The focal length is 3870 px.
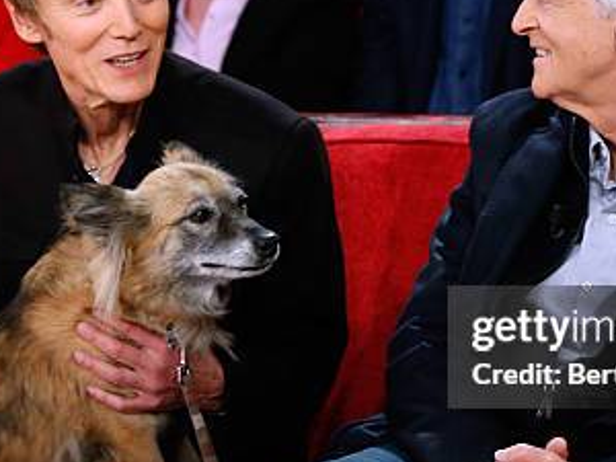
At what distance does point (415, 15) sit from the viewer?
8995 mm

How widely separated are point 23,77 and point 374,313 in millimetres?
748

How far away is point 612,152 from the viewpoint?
18.8 feet

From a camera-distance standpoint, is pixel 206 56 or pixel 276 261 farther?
pixel 206 56

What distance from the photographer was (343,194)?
6788 millimetres

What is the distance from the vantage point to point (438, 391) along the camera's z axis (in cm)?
569

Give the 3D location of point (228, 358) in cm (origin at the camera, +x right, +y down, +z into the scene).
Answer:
(-12, 20, 610)

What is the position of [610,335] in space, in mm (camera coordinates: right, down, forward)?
(433, 150, 5539)

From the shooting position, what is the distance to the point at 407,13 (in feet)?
29.6

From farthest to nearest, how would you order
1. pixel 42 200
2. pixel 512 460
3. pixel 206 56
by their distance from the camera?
1. pixel 206 56
2. pixel 42 200
3. pixel 512 460

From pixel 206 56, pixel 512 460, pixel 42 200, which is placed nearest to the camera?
pixel 512 460

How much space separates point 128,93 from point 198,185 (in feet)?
0.93

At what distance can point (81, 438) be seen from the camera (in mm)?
5996

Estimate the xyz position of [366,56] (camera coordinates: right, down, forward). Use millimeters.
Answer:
(138, -413, 9159)

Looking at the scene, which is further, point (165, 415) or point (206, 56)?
point (206, 56)

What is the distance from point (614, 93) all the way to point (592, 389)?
43 centimetres

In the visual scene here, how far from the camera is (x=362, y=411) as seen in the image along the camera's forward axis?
6695mm

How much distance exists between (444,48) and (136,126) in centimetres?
284

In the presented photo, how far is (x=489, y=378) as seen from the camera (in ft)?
18.6

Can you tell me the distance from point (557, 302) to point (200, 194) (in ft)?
1.95

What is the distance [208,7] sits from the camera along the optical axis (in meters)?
9.53

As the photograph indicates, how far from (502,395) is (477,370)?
0.19ft
